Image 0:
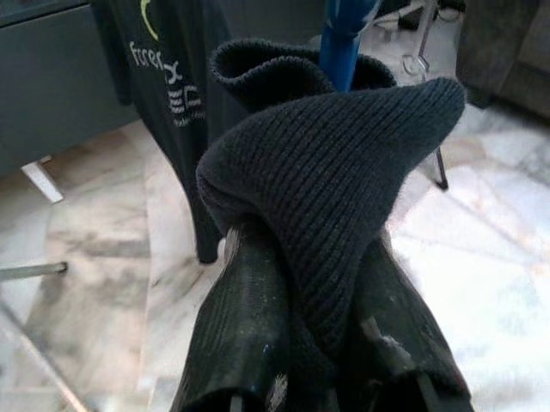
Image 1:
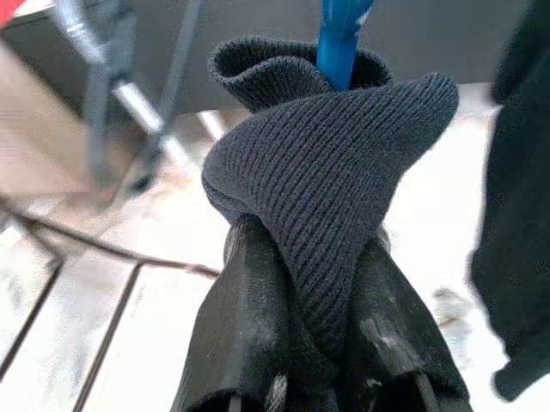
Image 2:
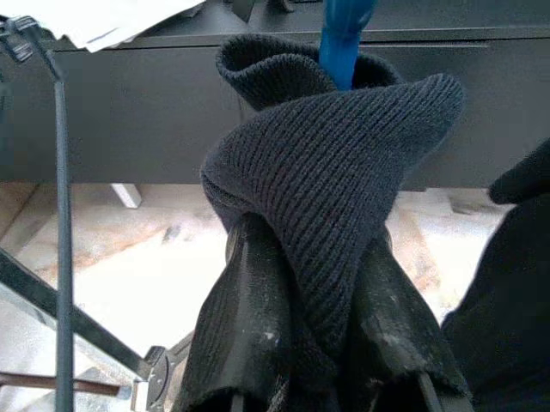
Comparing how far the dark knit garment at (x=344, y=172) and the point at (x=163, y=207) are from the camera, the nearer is the dark knit garment at (x=344, y=172).
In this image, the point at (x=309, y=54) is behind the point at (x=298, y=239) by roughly 23 mm.
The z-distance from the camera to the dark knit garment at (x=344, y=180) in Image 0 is 59 mm.
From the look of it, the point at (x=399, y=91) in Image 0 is 64 mm from the camera.
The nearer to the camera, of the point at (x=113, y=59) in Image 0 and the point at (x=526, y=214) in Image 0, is the point at (x=113, y=59) in Image 0.
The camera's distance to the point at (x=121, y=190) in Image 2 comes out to 930 mm.
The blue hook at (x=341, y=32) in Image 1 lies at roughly 72 mm from the camera.
